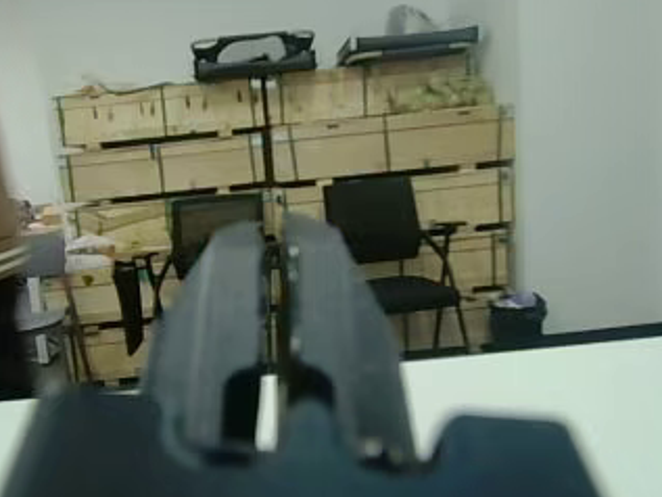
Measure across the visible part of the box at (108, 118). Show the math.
Physical size ≈ 46.0 cm
Edges: (62, 123), (164, 113)
Size in the image = √((164 − 62)² + (123 − 113)²) = 102 px
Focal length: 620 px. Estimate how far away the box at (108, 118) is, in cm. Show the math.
Depth = focal length × physical size ÷ size in the image = 620 × 46.0 ÷ 102 = 279.6 cm
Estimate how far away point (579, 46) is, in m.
2.39
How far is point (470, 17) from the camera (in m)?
2.75
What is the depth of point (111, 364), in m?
2.69
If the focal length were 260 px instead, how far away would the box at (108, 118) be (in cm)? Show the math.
Depth = focal length × physical size ÷ size in the image = 260 × 46.0 ÷ 102 = 117.3 cm
